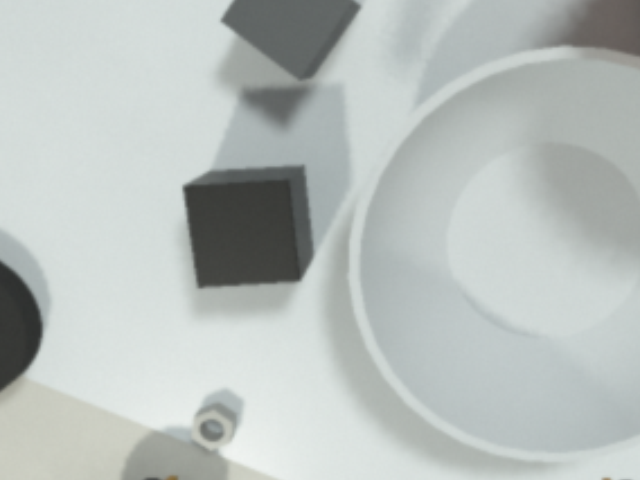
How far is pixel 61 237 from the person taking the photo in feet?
0.87

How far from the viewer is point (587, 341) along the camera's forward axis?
0.24 m

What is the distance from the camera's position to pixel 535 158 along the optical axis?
0.23 metres

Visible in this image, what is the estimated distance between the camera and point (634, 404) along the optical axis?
227 millimetres

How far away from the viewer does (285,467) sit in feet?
0.90

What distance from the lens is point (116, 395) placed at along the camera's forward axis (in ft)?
0.91
